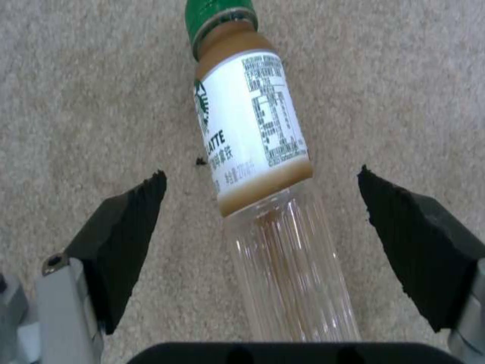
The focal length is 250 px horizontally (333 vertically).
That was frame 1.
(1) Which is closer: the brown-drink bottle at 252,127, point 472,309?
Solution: Point 472,309.
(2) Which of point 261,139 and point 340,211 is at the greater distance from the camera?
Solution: Point 340,211.
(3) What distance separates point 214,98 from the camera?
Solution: 12.3 cm.
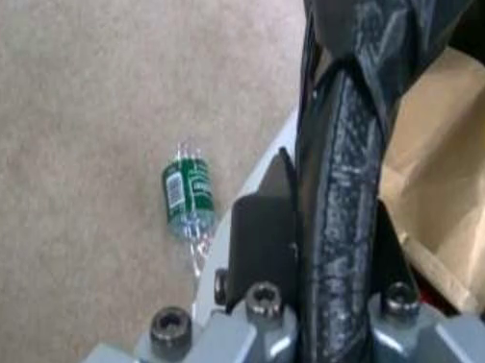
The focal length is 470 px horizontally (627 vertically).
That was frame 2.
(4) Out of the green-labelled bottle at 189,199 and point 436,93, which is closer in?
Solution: Point 436,93.
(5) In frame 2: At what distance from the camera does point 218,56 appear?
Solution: 77.1 cm.
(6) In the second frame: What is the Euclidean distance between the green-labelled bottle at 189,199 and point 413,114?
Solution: 42.1 cm.
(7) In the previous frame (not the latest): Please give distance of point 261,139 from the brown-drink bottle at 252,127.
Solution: 0.6 cm.
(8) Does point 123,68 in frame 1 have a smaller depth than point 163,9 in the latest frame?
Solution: Yes.
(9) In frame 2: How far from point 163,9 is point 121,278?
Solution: 36.7 cm.
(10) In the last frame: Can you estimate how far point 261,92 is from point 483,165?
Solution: 64.0 cm.
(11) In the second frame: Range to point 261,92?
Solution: 77.4 cm.
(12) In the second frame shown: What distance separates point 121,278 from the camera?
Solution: 55.6 cm.
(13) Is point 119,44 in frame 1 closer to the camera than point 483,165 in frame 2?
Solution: No.
